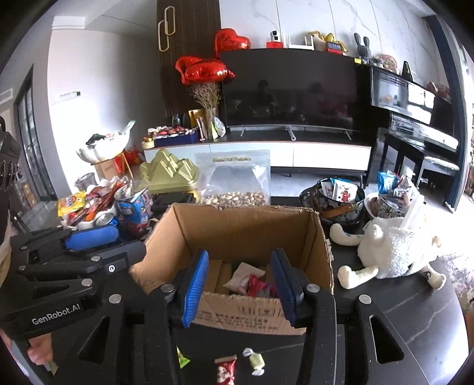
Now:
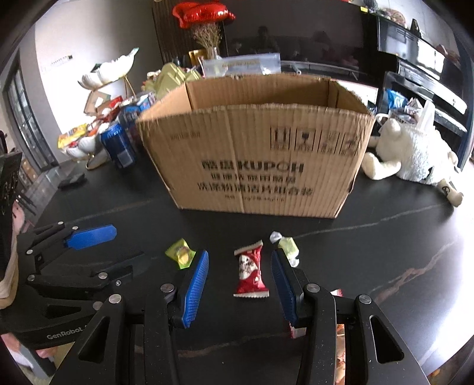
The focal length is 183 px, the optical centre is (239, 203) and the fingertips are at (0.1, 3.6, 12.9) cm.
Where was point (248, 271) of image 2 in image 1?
[223, 377]
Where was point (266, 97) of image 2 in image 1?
[247, 226]
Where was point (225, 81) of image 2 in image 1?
[210, 210]
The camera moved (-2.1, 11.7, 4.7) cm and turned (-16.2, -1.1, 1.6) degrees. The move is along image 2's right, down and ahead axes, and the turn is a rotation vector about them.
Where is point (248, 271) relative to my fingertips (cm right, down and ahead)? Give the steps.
Match in image 1: (223, 377)
Lens distortion: too large to triangulate
Depth ≈ 17.8 cm
Right of the camera ≈ 0.9 cm
Down from the camera ≈ 6.9 cm
Offset = (right, down, depth) - fingertips = (0.9, 6.9, 17.8) - (0.1, 3.6, 12.9) = (0.8, 3.3, 4.9) cm
If I closed now, would that point be between the fingertips? no
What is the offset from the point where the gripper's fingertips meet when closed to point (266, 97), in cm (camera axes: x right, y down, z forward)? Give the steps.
Match in image 1: (247, 226)
Lens distortion: too large to triangulate
Depth ≈ 24.4 cm
Right of the camera ≈ 4.0 cm
Down from the camera ≈ -16.3 cm
Offset = (right, down, depth) - fingertips = (4.0, -16.3, 24.4) - (0.1, 3.6, 12.9) = (3.9, -19.9, 11.5) cm
If I closed now, would that point be between the fingertips? no
